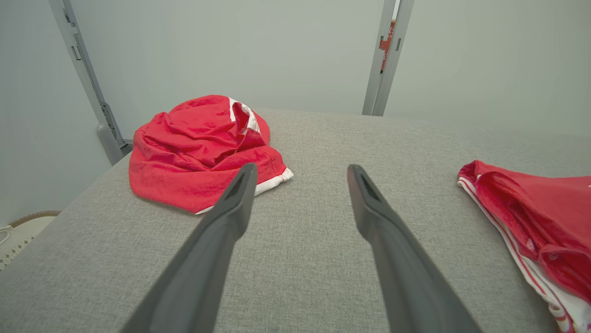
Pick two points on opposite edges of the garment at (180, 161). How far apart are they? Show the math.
Actual size ≈ 19.8 cm
Edges: (129, 179), (269, 131)
Apparent size = √((269 − 129)² + (179 − 131)²) = 148 px
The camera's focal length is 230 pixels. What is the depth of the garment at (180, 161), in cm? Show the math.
Distance from the camera = focal length × actual size / apparent size = 230 × 19.8 / 148 = 30.8 cm
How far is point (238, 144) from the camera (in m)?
0.301
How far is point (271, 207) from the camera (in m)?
0.248
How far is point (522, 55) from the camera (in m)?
0.662
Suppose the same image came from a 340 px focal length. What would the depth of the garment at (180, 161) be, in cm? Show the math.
Distance from the camera = focal length × actual size / apparent size = 340 × 19.8 / 148 = 45.5 cm
